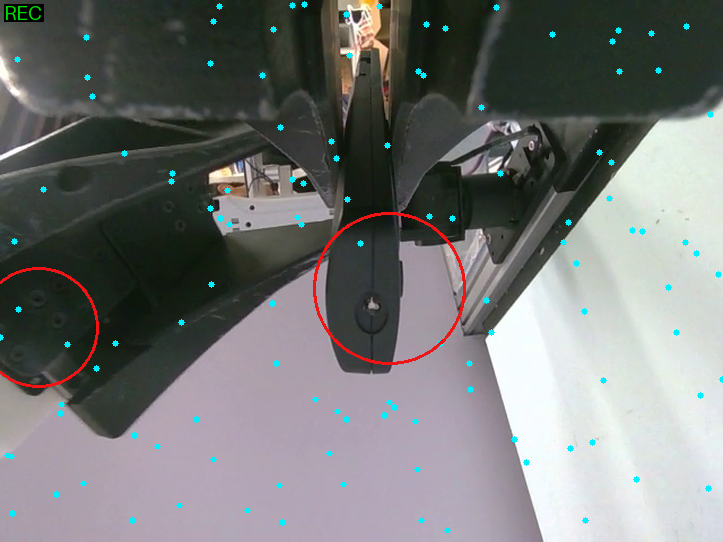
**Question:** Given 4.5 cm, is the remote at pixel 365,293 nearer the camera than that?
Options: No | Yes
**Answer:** No

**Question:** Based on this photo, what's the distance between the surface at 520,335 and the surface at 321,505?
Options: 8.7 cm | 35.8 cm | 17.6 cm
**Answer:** 35.8 cm

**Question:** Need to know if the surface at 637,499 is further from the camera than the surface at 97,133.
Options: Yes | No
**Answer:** Yes

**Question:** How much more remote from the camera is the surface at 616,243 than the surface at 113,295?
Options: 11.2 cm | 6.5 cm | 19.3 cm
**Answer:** 19.3 cm

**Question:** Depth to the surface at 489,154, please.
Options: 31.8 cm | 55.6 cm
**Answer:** 55.6 cm

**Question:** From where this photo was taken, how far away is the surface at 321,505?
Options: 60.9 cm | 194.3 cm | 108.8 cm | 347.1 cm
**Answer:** 60.9 cm

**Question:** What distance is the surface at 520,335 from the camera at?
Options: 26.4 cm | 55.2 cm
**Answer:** 55.2 cm

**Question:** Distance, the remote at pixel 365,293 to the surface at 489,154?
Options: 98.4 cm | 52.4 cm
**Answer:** 52.4 cm

